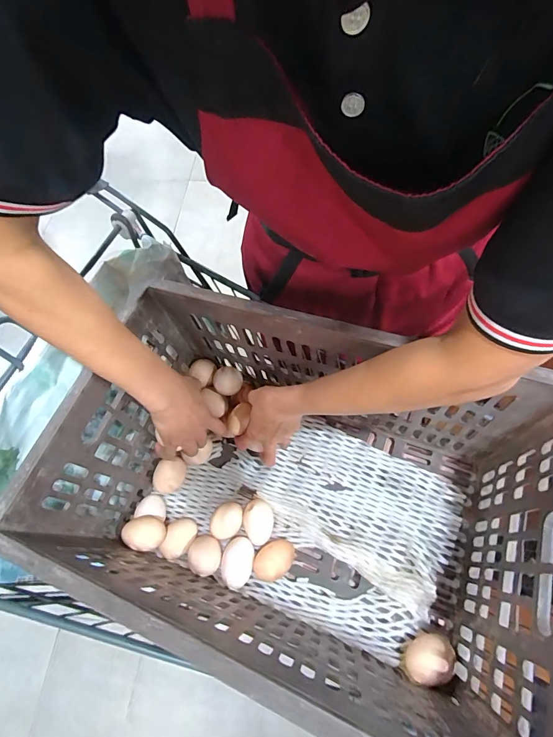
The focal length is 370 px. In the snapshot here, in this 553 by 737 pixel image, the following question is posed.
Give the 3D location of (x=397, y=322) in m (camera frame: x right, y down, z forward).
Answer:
(0.156, -0.059, 0.472)

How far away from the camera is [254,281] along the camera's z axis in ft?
1.630

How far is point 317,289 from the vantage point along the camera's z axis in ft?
1.407

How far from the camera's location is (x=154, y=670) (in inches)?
40.27

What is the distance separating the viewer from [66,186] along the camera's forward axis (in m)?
0.227

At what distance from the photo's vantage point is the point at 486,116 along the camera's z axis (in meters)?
0.167

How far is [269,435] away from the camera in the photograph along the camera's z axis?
47.2cm

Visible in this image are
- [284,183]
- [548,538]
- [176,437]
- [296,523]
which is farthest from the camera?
[296,523]

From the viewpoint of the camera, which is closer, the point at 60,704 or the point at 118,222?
the point at 118,222

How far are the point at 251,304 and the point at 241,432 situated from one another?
0.198 metres

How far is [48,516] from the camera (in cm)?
37.2

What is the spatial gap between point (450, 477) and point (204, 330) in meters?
0.391

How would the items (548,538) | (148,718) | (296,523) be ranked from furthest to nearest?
(148,718) > (296,523) > (548,538)

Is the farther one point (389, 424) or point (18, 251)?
point (389, 424)

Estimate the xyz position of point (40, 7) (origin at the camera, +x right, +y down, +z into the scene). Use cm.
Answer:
(-10.2, -15.6, 15.9)

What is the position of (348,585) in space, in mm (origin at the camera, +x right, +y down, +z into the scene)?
(91, 275, 465)

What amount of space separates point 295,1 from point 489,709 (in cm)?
50.6

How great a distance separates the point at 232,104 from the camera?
195 millimetres

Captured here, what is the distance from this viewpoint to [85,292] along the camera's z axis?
0.309 metres

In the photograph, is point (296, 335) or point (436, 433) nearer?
point (296, 335)

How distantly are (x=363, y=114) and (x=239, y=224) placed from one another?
155.7 cm

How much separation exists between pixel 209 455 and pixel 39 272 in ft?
1.127

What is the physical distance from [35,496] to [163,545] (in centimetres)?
18.8
